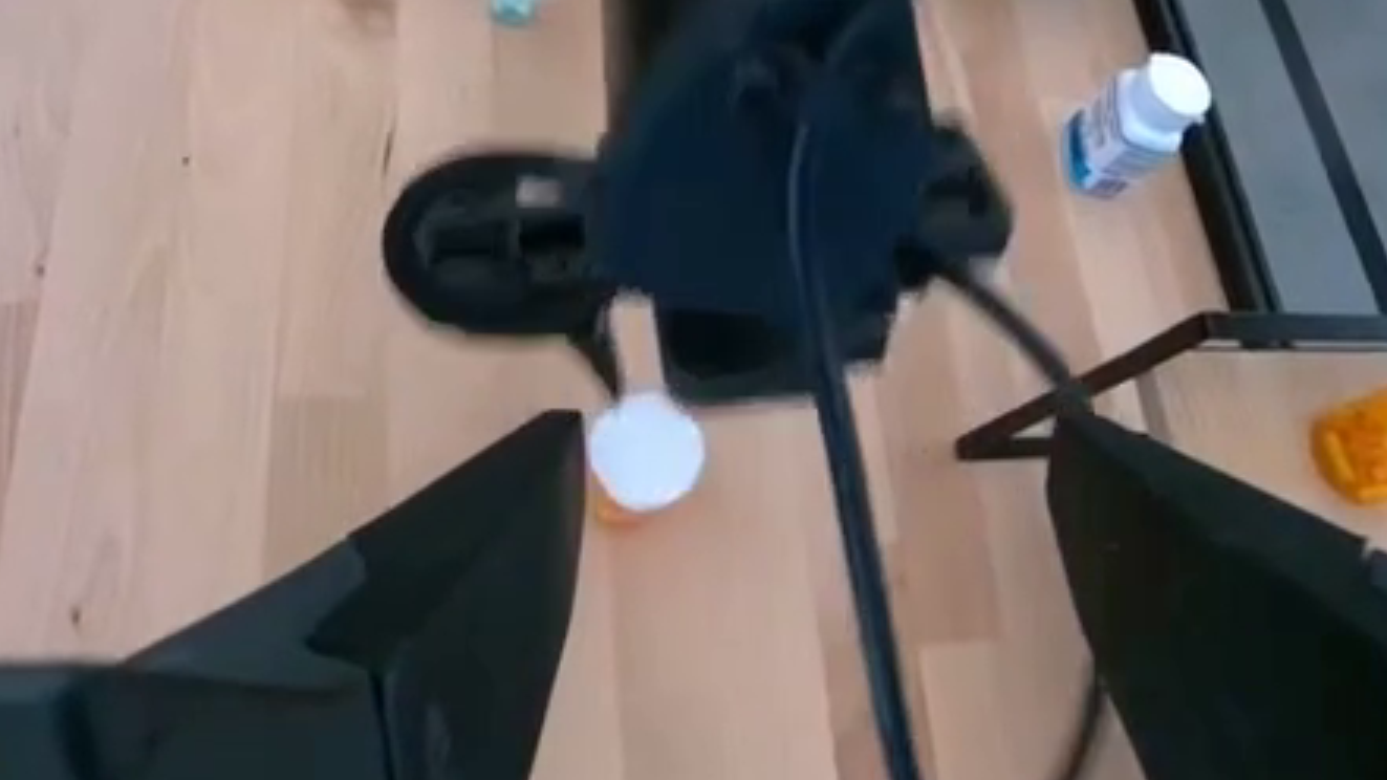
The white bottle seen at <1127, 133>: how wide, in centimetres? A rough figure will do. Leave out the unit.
5
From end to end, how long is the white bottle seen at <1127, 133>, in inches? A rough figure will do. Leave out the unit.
4
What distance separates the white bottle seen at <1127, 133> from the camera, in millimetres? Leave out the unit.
564
